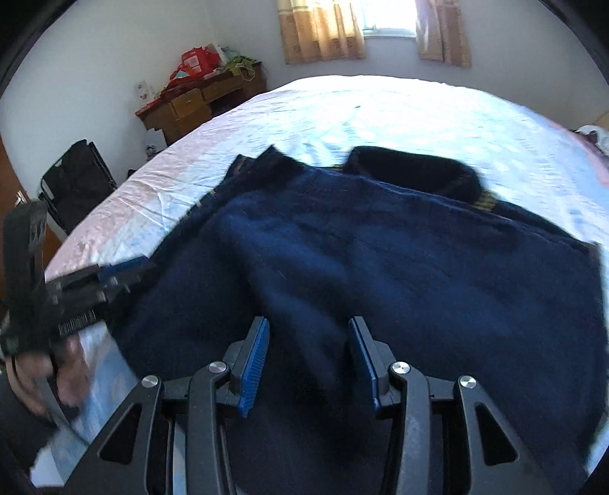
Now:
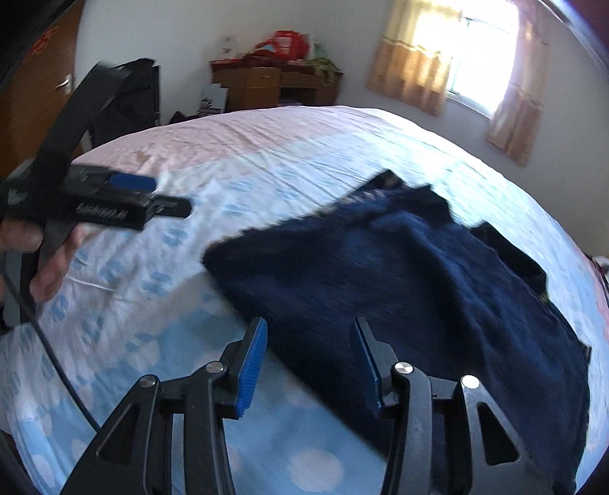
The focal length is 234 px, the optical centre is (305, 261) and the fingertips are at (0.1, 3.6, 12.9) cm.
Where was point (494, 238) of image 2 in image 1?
[376, 160]
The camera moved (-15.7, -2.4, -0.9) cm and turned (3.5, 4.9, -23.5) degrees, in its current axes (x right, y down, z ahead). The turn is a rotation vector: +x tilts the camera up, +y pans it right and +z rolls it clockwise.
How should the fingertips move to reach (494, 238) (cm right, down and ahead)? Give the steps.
In image 1: (376, 160)
Lens distortion: too large to triangulate
Estimated depth ≈ 22.4 cm
Right of the camera ≈ 24.1 cm
Down from the camera ≈ -2.9 cm
From the fingertips = (right, down, depth) - fingertips = (24.1, -2.9, 22.4) - (0.1, 3.6, 12.9) = (24.0, -6.5, 9.5) cm
Would the fingertips close on that exact spot? no
